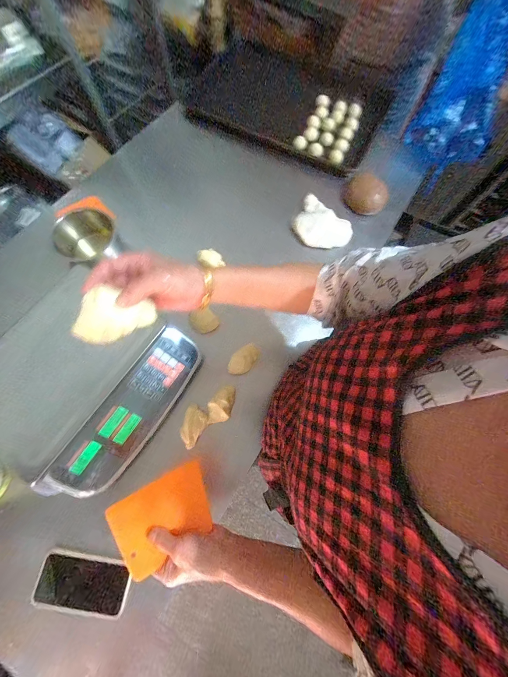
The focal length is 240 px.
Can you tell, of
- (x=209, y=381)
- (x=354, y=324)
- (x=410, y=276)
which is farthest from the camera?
(x=209, y=381)

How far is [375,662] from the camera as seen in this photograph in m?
0.16

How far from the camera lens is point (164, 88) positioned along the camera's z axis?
1311 millimetres

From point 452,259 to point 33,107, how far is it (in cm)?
156.6

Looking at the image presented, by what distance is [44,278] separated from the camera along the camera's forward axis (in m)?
1.43

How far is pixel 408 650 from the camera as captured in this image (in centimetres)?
14.7

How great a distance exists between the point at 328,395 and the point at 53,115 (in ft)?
5.09

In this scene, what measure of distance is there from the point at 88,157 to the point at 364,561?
160.5 cm

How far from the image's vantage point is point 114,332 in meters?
0.26

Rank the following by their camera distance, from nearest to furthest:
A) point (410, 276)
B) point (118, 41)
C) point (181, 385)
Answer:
point (410, 276), point (181, 385), point (118, 41)

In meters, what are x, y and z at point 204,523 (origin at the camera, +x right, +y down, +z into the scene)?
(-0.071, 0.267, 0.353)

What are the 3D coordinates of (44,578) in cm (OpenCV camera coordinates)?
(-36.9, 42.1, 42.9)

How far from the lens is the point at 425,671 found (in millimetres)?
139

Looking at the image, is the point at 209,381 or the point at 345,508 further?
the point at 209,381

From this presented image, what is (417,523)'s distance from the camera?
15.9 centimetres

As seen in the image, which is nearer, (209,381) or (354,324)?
(354,324)

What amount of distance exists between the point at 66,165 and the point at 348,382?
4.927 ft

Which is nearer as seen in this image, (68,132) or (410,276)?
(410,276)

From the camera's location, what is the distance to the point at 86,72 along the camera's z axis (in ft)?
3.41

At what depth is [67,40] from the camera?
36.39 inches

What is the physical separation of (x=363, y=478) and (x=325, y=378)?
0.10 meters

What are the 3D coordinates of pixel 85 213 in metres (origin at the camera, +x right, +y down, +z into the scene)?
(-0.385, -0.285, 0.556)

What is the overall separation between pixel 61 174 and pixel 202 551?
4.910 ft
